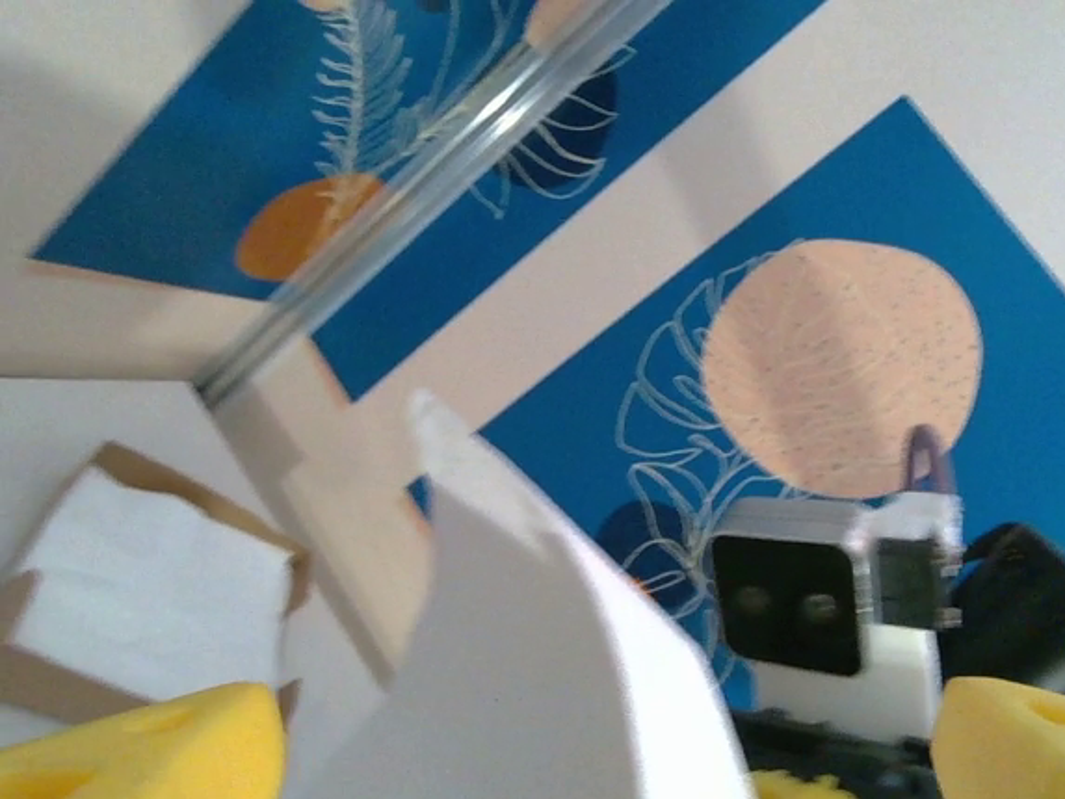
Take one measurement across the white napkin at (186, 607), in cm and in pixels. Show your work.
Actual span ≈ 20.2 cm
Edge pixels: (29, 548), (277, 641)
Span in the image = √((277 - 29)² + (641 - 548)²) = 265 px
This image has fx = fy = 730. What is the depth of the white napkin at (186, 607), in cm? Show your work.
Distance from the camera = focal length × actual span / span in the image = 730 × 20.2 / 265 = 55.6 cm
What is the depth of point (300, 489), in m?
0.831
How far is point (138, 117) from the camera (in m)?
0.504
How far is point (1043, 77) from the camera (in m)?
0.605
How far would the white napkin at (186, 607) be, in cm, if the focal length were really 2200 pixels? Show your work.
Distance from the camera = focal length × actual span / span in the image = 2200 × 20.2 / 265 = 167.7 cm
